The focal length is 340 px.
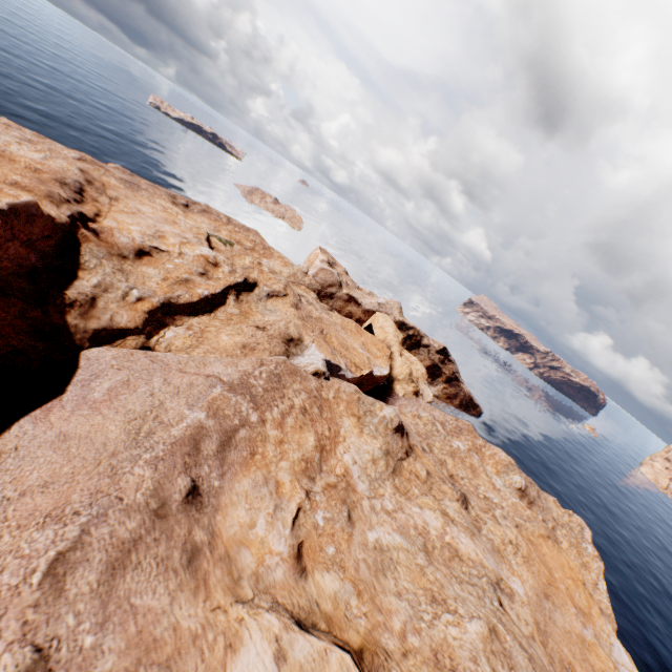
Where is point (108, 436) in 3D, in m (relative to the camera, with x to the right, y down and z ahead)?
(-11.45, 5.05, 16.92)

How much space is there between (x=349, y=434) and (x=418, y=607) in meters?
12.0

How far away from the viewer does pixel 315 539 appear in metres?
18.4

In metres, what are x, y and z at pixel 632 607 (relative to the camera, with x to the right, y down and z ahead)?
(46.68, 42.71, 52.88)

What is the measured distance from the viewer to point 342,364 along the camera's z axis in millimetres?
37312

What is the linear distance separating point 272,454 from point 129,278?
19748 mm

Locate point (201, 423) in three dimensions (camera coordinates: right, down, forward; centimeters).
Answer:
(-732, 475, 1822)

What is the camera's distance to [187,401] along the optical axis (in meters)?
19.4

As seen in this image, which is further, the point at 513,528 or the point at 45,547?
the point at 513,528

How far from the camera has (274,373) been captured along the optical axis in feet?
84.4

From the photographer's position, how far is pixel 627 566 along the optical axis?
6353 cm

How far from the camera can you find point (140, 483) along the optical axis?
14.4m

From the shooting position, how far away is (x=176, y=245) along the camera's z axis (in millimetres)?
36438

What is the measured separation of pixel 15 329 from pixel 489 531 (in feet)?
114

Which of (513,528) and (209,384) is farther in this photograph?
(513,528)

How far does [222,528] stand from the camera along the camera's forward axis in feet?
51.0

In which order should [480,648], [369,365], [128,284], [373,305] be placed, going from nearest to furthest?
[480,648] < [128,284] < [369,365] < [373,305]

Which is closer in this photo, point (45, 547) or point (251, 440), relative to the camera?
point (45, 547)

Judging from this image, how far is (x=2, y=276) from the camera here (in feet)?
61.6

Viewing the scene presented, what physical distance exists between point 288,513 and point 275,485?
1.64 m

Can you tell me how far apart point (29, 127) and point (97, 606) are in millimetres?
85699

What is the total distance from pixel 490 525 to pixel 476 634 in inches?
483

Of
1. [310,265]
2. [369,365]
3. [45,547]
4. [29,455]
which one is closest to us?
[45,547]
